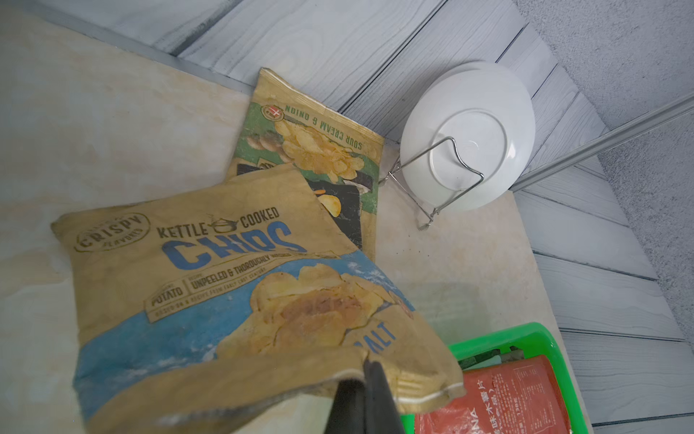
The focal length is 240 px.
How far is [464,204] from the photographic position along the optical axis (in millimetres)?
394

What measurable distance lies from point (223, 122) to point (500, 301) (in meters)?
0.595

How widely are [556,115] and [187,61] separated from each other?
0.674 m

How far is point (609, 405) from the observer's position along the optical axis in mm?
614

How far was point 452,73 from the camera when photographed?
0.342 meters

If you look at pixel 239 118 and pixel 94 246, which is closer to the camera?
pixel 94 246

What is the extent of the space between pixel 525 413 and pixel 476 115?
363 millimetres

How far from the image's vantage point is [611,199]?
626 millimetres

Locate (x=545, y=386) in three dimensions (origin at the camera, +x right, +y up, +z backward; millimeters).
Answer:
(276, -212, -350)

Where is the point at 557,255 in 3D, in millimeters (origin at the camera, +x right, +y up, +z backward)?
(593, -71, -711)

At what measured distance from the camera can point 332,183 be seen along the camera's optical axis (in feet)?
1.109

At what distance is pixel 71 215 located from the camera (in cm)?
19.6

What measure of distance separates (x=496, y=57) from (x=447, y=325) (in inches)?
15.88

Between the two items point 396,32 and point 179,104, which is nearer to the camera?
point 179,104

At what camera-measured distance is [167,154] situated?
0.250 m

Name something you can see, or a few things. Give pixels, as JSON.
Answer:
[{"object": "tan chips bag", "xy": [225, 285]}]

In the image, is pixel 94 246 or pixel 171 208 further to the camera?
pixel 171 208

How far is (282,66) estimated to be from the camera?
323mm
